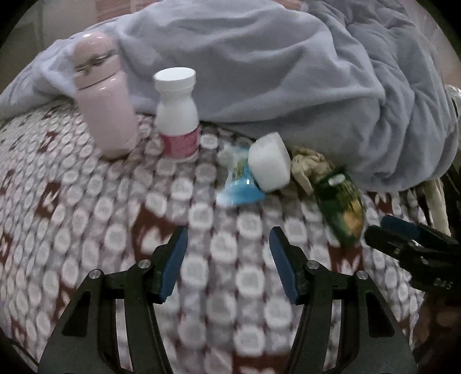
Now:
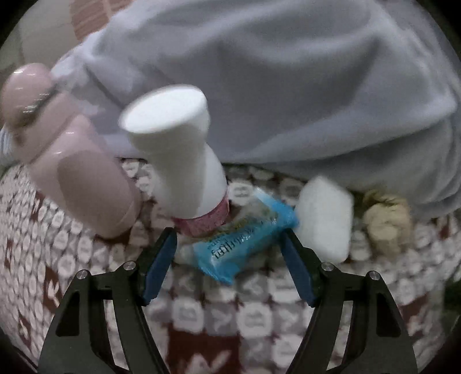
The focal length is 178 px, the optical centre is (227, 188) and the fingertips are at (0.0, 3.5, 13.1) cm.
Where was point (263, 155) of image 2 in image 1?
[224, 115]
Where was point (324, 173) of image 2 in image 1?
[265, 133]
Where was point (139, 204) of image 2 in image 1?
[139, 138]
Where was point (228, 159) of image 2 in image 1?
[203, 117]
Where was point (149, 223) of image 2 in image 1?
[143, 151]
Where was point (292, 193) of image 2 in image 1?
[244, 146]
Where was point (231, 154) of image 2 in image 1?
[206, 114]
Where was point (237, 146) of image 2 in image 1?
[210, 109]
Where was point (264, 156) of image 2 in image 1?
[225, 116]
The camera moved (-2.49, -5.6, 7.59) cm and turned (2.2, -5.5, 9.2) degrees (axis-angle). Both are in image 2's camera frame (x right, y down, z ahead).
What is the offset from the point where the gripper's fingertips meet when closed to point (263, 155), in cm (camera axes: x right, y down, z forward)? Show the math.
Same point in image 1: (224, 115)
Lens distortion: small
With the camera's turn undone = (224, 115) rotated by (-2.2, 5.5, -9.2) degrees = (230, 123)
Disparity in x = 230 - 263 = -33 px
Pixels from centre = 230 - 227 = 3 px
Depth = (focal length * move right - pixels from centre * move ahead) / disparity = (178 * (-2.49) - 3 * 7.59) / (-33) = (-443.22 - 22.77) / (-33) = -465.99 / (-33) = 14.1 cm
Right of the camera = (x - centre x) * depth / focal length = (263 - 227) * 14.1 / 178 = 2.9 cm
Down from the camera = (y - centre y) * depth / focal length = (155 - 188) * 14.1 / 178 = -2.6 cm
Offset = (right, down, depth) - fingertips = (2.9, -2.6, 14.1) - (0.0, 3.5, 13.1) = (2.9, -6.1, 1.0) cm
Between the fingers? no
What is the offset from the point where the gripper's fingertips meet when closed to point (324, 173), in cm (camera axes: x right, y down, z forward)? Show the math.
Same point in image 1: (265, 133)
Lens distortion: too large to triangulate
Estimated depth ≈ 13.7 cm
Right of the camera ≈ 8.3 cm
Down from the camera ≈ -1.3 cm
Offset = (right, down, depth) - fingertips = (8.3, -1.3, 13.7) - (0.0, 3.5, 13.1) = (8.3, -4.8, 0.6) cm
Between the fingers? no
